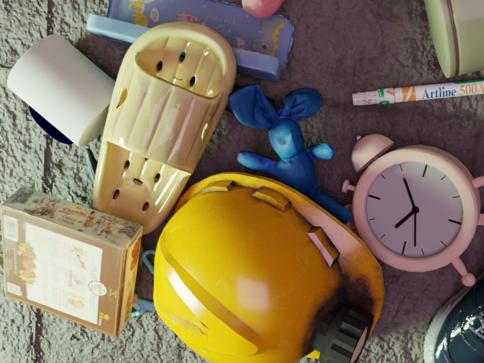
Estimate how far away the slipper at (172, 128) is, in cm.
62.6
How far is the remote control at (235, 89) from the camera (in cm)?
66.4
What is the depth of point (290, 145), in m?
0.62
